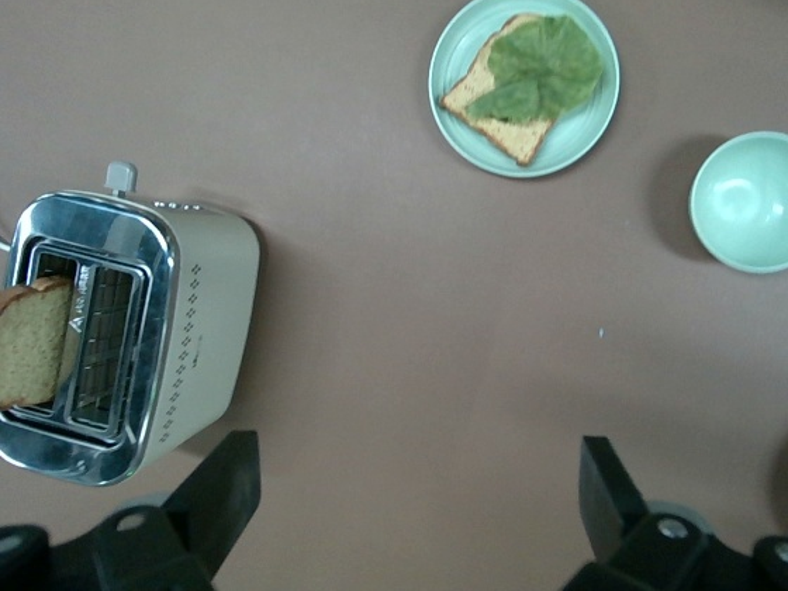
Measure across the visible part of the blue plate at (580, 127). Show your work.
Actual size: about 20.1 cm
Edges: (429, 81), (619, 81)
Size in the image = 619 - 429 = 190 px
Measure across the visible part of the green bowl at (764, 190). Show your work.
Actual size: about 14.2 cm
Edges: (761, 131), (761, 272)
Size in the image = 272 - 131 = 141 px
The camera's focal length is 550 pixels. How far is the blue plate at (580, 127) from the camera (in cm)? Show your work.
Distance from the camera = focal length * actual size / size in the image = 550 * 20.1 / 190 = 58.2 cm
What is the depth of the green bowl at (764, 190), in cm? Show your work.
Distance from the camera = focal length * actual size / size in the image = 550 * 14.2 / 141 = 55.4 cm
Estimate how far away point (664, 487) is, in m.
0.59
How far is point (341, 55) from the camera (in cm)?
60.9
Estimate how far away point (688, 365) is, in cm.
58.9
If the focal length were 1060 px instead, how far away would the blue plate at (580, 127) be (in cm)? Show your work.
Distance from the camera = focal length * actual size / size in the image = 1060 * 20.1 / 190 = 112.1 cm
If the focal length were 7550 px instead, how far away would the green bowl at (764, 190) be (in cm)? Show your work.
Distance from the camera = focal length * actual size / size in the image = 7550 * 14.2 / 141 = 760.4 cm
